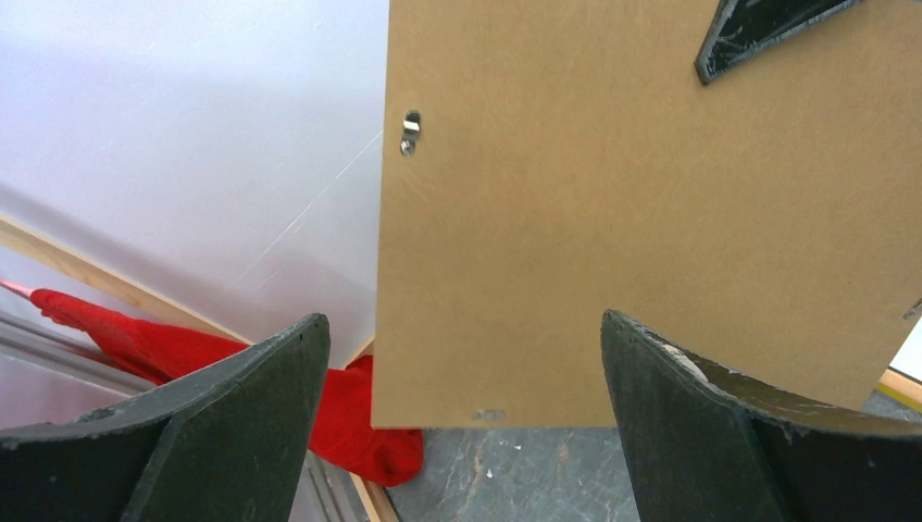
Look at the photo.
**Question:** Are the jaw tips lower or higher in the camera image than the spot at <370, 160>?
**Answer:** lower

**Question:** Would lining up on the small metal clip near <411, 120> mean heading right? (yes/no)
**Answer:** no

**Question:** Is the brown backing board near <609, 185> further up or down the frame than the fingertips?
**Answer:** up

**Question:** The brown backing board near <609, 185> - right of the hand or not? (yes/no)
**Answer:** yes

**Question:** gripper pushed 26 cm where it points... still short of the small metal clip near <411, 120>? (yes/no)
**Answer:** no

